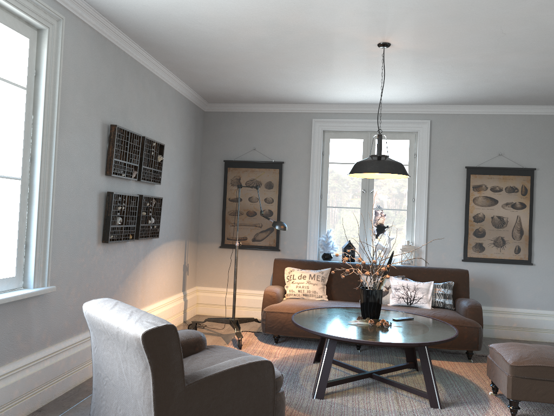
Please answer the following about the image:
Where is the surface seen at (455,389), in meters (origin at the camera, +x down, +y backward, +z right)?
(1.45, -3.77, 1.40)

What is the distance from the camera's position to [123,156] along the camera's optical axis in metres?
4.04

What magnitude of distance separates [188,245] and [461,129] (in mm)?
3613

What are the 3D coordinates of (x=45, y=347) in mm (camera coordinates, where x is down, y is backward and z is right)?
(949, -3197, -1541)

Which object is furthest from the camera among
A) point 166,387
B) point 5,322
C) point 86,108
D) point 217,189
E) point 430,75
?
point 217,189

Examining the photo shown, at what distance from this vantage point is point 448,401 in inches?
138

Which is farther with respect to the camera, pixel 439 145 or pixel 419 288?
pixel 439 145

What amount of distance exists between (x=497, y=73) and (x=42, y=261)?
4.17 m

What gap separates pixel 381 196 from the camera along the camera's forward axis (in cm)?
598

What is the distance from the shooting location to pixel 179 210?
5.57 meters

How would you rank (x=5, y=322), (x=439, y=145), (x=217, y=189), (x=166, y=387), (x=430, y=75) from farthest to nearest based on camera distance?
(x=217, y=189) → (x=439, y=145) → (x=430, y=75) → (x=5, y=322) → (x=166, y=387)

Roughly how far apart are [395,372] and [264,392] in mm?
1993

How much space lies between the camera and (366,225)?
5.98 m

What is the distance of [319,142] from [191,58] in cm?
215

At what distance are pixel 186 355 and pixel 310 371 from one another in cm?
145

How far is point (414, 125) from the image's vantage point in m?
5.88

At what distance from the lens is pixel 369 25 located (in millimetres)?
3537

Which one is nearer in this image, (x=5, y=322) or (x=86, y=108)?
(x=5, y=322)

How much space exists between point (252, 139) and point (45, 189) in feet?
11.2

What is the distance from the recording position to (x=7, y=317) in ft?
9.27

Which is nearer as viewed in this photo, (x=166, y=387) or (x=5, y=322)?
(x=166, y=387)

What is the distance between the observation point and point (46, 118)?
10.1 feet

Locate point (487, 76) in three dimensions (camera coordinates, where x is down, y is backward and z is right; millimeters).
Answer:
(-1234, -4604, 2017)
